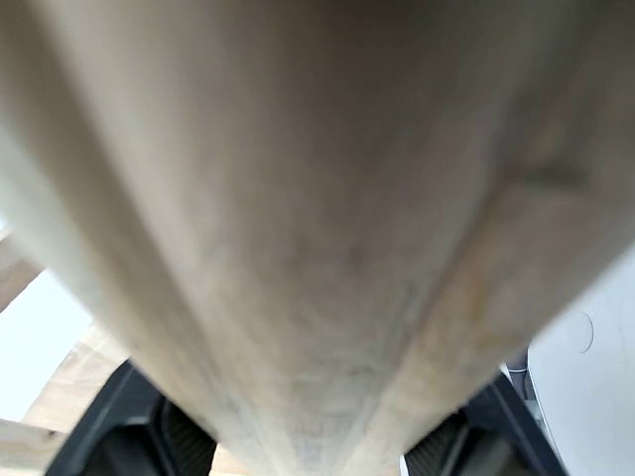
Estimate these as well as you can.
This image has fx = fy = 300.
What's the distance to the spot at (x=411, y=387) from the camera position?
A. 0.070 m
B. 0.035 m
A
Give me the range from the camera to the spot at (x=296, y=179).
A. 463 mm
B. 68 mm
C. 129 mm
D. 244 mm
B
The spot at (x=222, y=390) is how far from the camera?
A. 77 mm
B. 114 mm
A
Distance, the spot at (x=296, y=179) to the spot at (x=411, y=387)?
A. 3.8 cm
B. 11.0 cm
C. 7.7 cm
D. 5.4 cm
D
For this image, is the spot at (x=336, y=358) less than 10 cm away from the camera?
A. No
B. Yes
B
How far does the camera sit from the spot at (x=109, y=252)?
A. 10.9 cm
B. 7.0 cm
B
